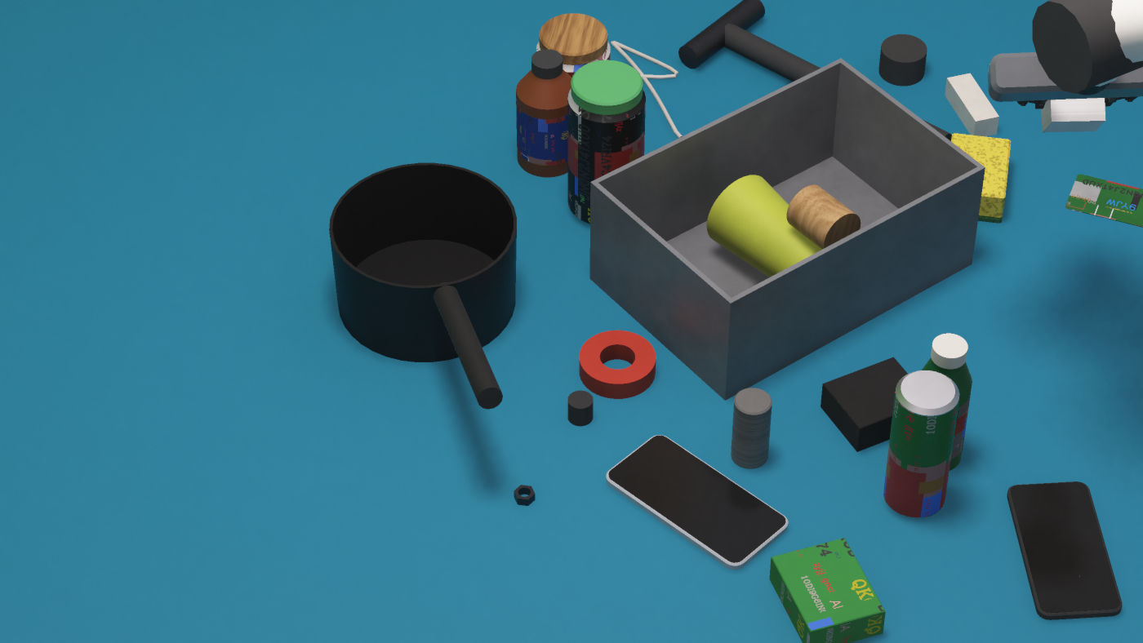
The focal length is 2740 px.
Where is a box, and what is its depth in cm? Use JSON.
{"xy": [827, 594], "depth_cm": 225.1}
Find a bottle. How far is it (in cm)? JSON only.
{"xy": [543, 116], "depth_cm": 262.0}
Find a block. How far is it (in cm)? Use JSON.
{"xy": [971, 105], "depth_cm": 271.8}
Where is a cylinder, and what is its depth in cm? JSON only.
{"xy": [751, 427], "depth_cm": 235.6}
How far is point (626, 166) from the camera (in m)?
2.502
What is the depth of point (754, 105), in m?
2.565
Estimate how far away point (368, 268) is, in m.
2.573
